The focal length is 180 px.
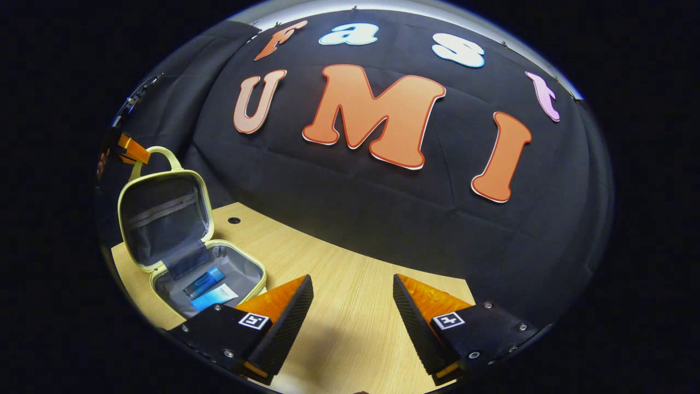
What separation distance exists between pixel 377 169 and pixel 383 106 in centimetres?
20.5

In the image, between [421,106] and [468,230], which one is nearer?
[421,106]

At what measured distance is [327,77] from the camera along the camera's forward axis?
1.403 feet

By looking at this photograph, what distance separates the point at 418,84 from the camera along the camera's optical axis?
36.7 cm

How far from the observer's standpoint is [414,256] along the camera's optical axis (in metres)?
0.556

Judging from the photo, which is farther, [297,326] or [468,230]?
[468,230]

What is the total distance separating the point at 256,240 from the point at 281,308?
1.818 feet

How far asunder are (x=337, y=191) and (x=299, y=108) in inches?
13.24

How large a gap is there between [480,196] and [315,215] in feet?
1.793

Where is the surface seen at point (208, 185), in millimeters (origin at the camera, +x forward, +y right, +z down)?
(734, -800, -99)

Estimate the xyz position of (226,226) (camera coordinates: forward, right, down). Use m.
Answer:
(0.555, -0.495, 0.112)

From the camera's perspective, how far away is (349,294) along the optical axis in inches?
16.92

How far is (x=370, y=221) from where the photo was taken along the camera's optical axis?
0.552m

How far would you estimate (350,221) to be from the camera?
575 mm

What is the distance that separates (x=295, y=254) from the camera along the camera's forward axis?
53.9 cm

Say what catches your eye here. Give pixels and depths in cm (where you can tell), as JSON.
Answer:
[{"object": "blue-and-white packet", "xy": [217, 296]}, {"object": "light wooden table", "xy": [339, 334], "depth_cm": 28.9}, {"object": "small pale yellow suitcase", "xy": [164, 219]}]

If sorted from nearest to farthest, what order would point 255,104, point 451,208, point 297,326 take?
1. point 297,326
2. point 451,208
3. point 255,104

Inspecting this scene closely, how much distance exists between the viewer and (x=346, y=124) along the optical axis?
1.502ft
